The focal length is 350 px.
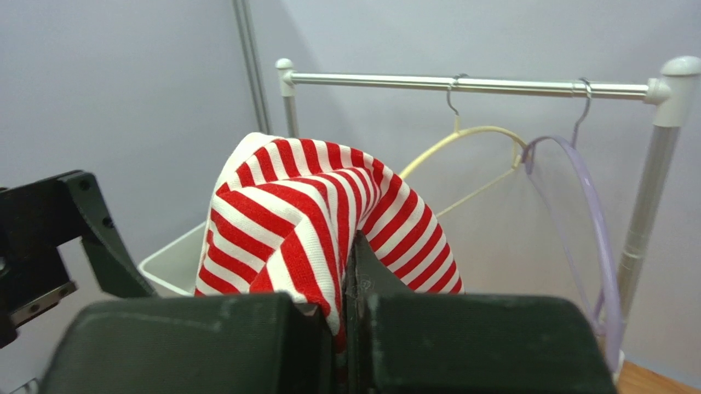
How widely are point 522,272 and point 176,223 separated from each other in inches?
33.64

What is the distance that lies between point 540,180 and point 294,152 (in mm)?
648

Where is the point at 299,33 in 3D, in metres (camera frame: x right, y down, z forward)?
(-0.114, -0.398, 0.859)

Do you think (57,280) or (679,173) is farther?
(679,173)

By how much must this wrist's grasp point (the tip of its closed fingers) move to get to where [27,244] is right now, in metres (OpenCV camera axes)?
(-0.223, 0.017, 0.095)

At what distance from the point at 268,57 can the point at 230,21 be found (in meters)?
0.13

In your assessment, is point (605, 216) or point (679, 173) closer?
point (679, 173)

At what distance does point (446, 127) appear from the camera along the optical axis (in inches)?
28.52

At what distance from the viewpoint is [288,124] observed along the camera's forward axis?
0.67m

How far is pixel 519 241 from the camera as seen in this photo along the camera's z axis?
725 millimetres

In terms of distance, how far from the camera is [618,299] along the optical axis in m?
0.32

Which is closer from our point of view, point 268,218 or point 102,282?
point 268,218

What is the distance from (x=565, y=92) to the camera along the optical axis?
38.4 centimetres

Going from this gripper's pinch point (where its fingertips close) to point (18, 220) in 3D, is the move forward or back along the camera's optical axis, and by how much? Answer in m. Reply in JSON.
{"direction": "forward", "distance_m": 0.089}

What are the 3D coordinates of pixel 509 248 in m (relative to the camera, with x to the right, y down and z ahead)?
(0.346, 0.112, 0.747)

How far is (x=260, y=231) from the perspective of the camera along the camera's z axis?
10.3cm

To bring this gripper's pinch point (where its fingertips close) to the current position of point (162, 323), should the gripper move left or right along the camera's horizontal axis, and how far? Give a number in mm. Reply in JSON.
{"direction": "left", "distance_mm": 17}

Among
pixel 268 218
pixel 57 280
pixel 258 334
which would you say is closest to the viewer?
pixel 258 334

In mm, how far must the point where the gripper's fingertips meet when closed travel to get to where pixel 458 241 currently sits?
727

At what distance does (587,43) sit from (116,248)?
0.66 metres

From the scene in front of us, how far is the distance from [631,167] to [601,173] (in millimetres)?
40

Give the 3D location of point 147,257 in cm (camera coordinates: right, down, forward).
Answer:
(-50.4, 15.7, 89.0)

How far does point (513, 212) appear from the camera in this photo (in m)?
0.71

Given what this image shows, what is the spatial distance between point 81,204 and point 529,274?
776mm

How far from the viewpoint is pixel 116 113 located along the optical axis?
30.10 inches

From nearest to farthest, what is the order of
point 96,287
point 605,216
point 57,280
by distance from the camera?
point 57,280 < point 605,216 < point 96,287

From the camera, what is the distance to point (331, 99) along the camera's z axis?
88.5 cm
